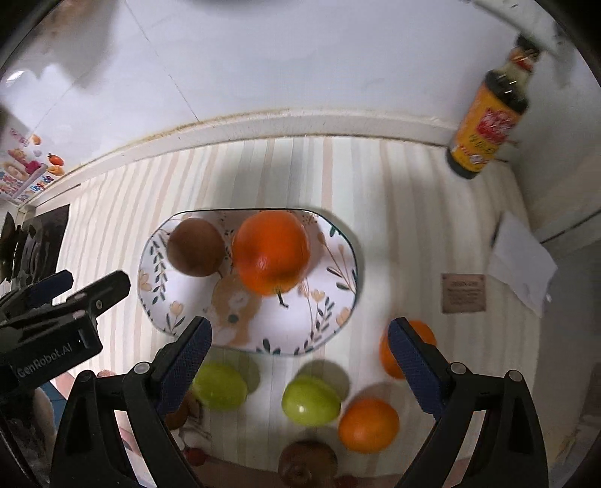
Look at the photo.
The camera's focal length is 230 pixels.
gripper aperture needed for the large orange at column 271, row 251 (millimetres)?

Around 71 millimetres.

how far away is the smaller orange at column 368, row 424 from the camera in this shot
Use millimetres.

Around 173 millimetres.

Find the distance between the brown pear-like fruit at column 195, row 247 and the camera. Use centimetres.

Around 21.9 centimetres.

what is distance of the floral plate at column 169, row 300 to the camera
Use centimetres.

Around 26.2 centimetres.

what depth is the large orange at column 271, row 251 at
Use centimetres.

Around 19.5 centimetres.

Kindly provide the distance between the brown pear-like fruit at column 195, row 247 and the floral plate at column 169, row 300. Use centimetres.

Around 10.0 centimetres.

